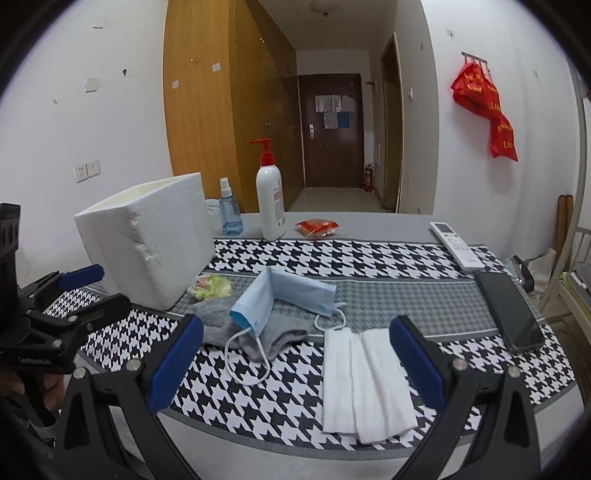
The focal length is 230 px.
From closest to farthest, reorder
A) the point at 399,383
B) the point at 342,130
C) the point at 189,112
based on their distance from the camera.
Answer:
the point at 399,383, the point at 189,112, the point at 342,130

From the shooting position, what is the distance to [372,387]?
6.46 inches

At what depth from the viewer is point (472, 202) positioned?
3.578 feet

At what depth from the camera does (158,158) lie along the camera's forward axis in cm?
132.9

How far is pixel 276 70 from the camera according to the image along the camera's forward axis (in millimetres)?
1961

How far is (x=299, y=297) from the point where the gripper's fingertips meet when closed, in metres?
0.141

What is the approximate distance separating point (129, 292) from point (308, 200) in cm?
308.5

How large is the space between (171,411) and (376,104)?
11.895 ft

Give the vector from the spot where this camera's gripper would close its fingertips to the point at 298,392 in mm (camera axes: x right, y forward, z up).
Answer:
(1, 49, -92)

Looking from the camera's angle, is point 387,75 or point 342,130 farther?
point 342,130

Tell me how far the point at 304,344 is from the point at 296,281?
0.075 m

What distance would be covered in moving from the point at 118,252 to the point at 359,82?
400.9 cm

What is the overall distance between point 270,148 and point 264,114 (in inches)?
14.24

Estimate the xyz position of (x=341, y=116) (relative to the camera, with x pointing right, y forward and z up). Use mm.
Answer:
(759, 3209, 2217)

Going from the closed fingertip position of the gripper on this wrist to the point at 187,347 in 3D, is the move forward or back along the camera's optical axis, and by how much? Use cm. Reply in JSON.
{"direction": "back", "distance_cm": 4.2}

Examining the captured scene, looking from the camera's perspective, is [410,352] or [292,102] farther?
[292,102]

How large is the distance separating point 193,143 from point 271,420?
1.695 metres

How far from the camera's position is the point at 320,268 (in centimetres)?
35.4

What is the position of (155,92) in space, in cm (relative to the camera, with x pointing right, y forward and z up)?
(-103.0, 111.1, 116.8)

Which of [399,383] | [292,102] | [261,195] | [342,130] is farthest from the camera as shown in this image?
[342,130]

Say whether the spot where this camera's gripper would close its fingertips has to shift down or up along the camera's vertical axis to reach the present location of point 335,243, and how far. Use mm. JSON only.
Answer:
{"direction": "up", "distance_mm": 50}

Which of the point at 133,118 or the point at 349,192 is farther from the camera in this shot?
the point at 349,192

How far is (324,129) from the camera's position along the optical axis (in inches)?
132.65

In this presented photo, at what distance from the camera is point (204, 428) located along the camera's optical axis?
5.54 inches

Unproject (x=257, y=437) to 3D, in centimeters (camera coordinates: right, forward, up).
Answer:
(-3.1, 13.8, -15.4)

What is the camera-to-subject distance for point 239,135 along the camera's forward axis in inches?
54.11

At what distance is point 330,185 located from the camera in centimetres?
384.2
